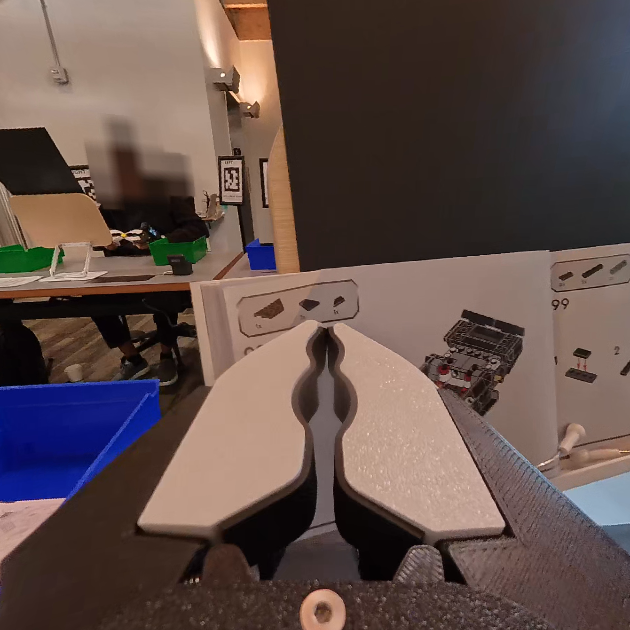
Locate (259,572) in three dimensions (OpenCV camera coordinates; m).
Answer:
(-0.049, 0.233, 0.318)

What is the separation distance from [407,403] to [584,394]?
19.3 cm

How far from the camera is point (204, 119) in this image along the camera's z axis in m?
4.13

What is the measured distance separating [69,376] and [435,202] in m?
2.54

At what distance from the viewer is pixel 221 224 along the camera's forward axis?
14.476 feet

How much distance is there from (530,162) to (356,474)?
0.22 metres

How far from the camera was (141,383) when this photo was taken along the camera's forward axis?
0.48m

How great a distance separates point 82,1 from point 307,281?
16.636 feet

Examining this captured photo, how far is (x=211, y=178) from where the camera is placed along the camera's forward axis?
4.27 meters

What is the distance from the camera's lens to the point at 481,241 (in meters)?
0.21

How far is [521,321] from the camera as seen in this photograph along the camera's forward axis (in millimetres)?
195

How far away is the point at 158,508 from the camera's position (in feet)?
0.21

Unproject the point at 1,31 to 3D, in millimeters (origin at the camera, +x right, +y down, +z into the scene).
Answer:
(-2875, -2561, 3936)

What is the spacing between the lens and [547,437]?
20.2 cm

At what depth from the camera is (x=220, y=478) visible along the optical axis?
6.9cm

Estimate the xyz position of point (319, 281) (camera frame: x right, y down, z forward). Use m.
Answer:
(0.002, -0.013, 0.165)
